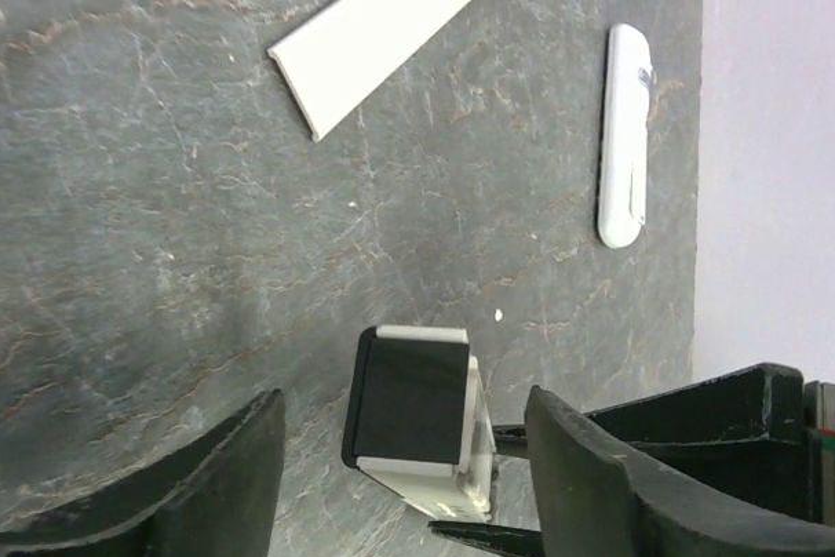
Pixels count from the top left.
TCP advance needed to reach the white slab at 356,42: 4.5 inches.
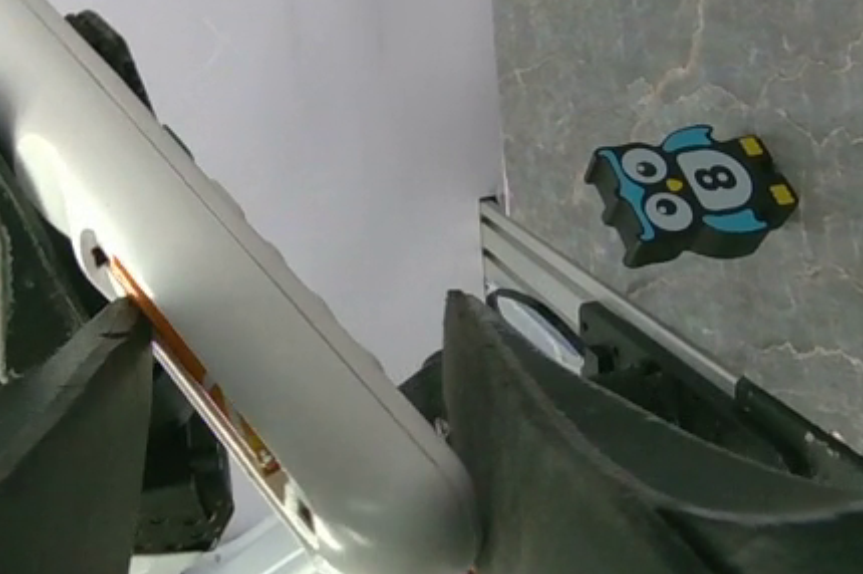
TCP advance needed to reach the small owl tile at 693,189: 5.4 inches.
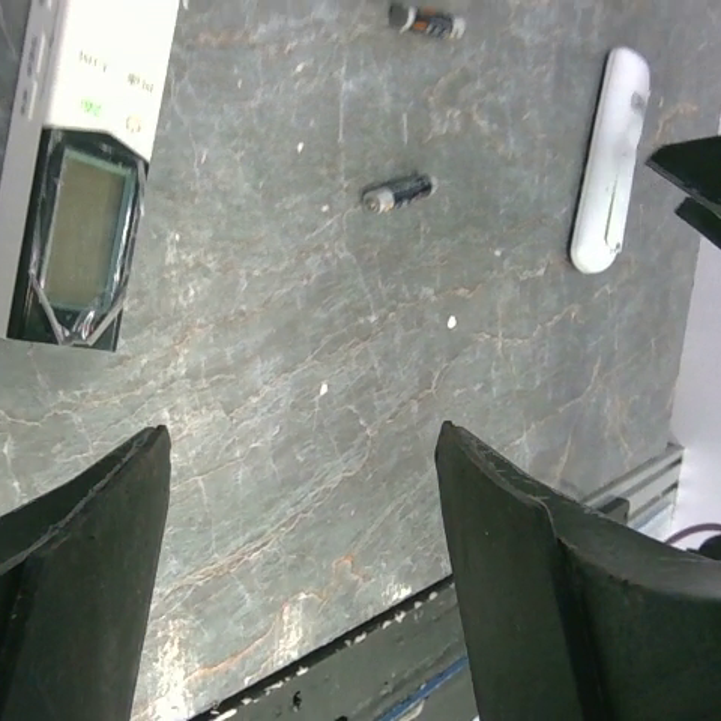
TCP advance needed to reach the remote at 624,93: 12.3 inches.
